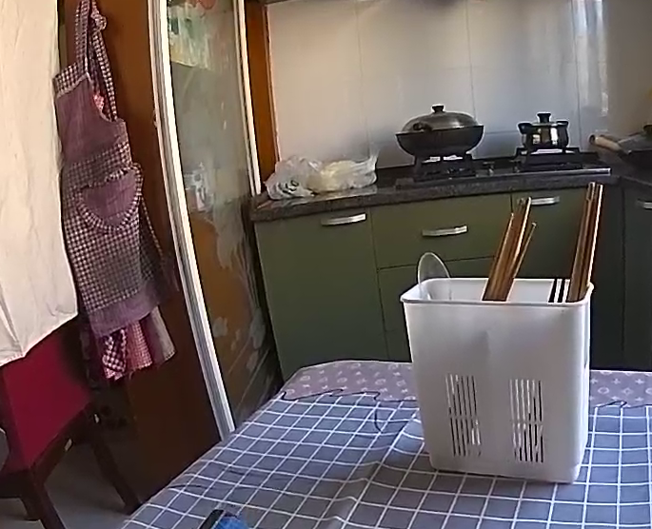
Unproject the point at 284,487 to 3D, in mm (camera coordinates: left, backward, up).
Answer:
(43, -499, -195)

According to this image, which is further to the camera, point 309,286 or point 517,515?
point 309,286

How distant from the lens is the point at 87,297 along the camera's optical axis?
1.41 meters

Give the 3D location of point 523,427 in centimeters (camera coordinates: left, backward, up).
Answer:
(-15.0, -42.1, -12.6)

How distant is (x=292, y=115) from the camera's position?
2408mm

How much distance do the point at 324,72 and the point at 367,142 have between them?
0.35 metres

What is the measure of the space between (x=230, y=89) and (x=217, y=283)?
703 millimetres

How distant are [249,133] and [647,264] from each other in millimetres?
1446

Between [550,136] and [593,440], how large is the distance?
70.03 inches

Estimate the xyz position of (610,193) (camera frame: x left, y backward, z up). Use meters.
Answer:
(-0.941, -1.810, 0.264)

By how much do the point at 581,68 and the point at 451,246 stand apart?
1040 millimetres

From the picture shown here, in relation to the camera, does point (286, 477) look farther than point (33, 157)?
No

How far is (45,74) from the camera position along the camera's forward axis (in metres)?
1.33

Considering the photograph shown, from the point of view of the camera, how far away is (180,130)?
152.4cm

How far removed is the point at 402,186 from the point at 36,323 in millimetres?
1240

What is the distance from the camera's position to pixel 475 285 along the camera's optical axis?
0.47 meters

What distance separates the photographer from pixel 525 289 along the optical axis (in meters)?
0.45

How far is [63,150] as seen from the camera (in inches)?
55.02

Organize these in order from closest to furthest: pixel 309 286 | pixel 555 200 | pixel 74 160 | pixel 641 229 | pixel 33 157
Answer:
pixel 33 157 < pixel 74 160 < pixel 641 229 < pixel 555 200 < pixel 309 286

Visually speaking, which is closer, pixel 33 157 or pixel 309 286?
pixel 33 157

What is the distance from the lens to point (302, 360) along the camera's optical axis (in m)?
2.10

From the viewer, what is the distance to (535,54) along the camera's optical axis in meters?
2.23

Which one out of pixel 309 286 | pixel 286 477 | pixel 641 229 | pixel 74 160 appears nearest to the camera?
pixel 286 477
